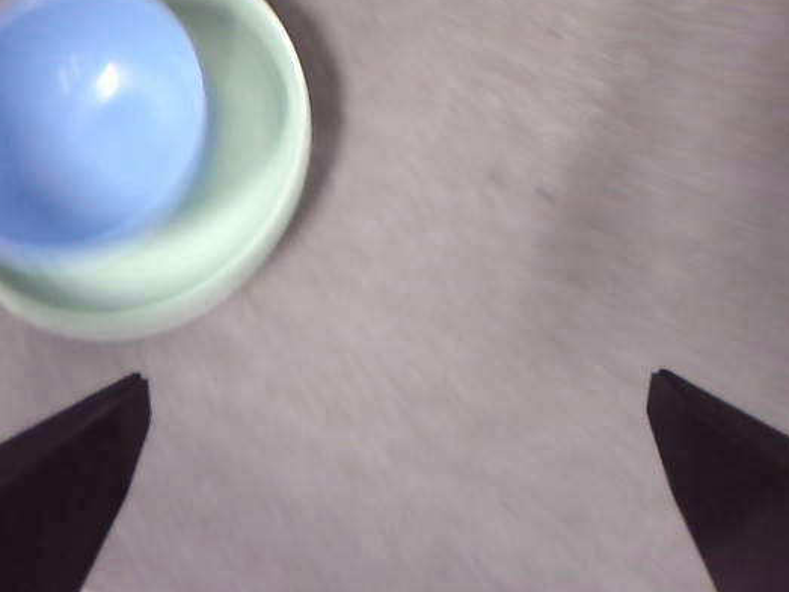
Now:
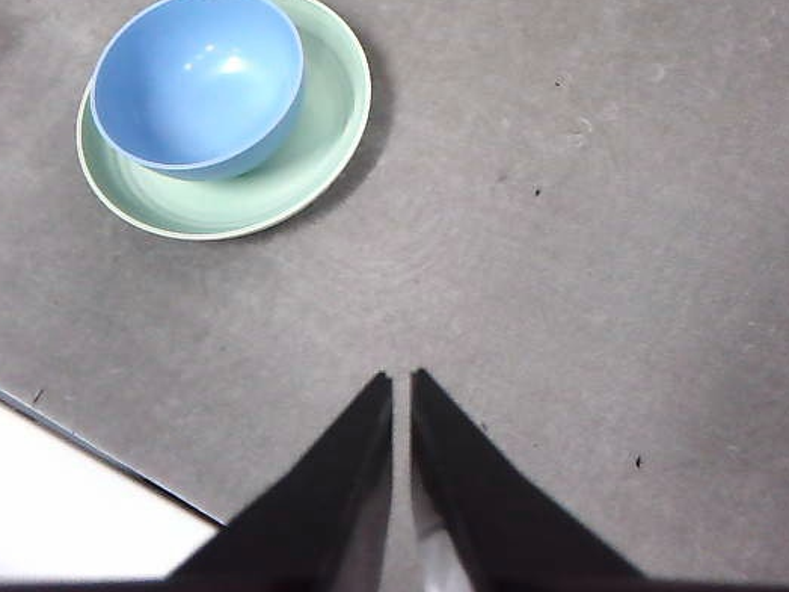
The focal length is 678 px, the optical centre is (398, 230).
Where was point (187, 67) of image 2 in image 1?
[63, 89]
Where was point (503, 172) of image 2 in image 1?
[495, 171]
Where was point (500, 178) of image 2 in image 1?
[492, 180]
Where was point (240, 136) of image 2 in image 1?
[151, 167]
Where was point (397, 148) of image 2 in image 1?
[355, 154]
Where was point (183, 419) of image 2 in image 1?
[151, 540]
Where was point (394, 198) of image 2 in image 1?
[361, 225]
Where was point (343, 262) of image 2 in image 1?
[309, 319]
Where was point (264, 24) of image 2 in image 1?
[146, 17]
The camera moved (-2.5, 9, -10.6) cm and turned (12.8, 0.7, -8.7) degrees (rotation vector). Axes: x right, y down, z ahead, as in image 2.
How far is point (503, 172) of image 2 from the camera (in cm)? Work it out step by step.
Same point in image 1: (495, 171)
Lens distortion: small
Corrected for the turn = (495, 171) rotated by (-12.8, -0.7, 8.7) degrees = (484, 337)
Parallax in y = 337 - 172 = 165 px
Pixels from centre = 337 - 230 = 107 px
Depth = (focal length · move down - pixels from centre · move ahead) / parallax = (678 · 9 - 107 · (-10.6)) / 165 = (6102 - (-1134.2)) / 165 = 7236.2 / 165 = 43.9 cm
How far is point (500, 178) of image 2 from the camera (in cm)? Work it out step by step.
Same point in image 1: (492, 180)
Lens distortion: small
Corrected for the turn = (492, 180) rotated by (-12.8, -0.7, 8.7) degrees = (479, 346)
Parallax in y = 346 - 178 = 168 px
Pixels from centre = 346 - 230 = 116 px
Depth = (focal length · move down - pixels from centre · move ahead) / parallax = (678 · 9 - 116 · (-10.6)) / 168 = (6102 - (-1229.6)) / 168 = 7331.6 / 168 = 43.6 cm
